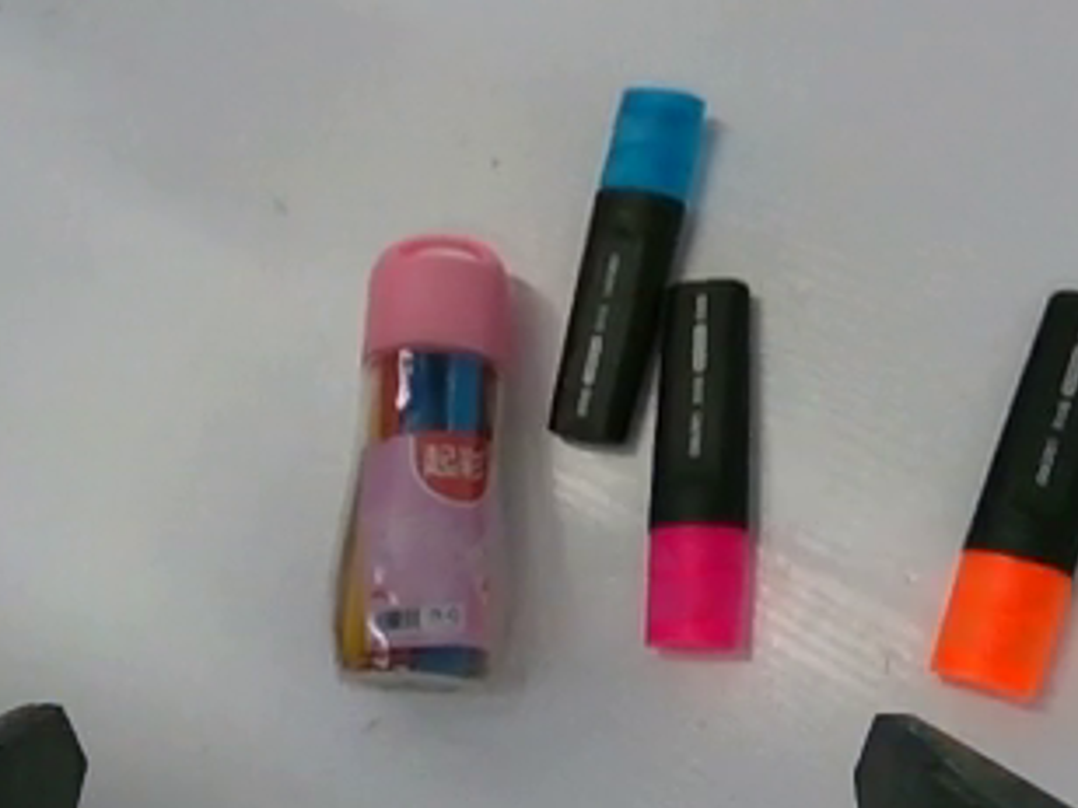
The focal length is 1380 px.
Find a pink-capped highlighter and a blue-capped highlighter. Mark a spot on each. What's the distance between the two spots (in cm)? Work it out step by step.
Pink-capped highlighter: at (705, 421), depth ≈ 37.6 cm
Blue-capped highlighter: at (628, 264), depth ≈ 39.3 cm
Offset in the image plane ≈ 5.1 cm
Depth offset = 39.3 − 37.6 = 1.7 cm
Distance = √(offset in the image plane² + depth offset²) = √(5.1² + 1.7²) = 5.4 cm
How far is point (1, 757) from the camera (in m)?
0.13
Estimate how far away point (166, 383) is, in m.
0.46
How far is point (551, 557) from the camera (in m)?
0.40
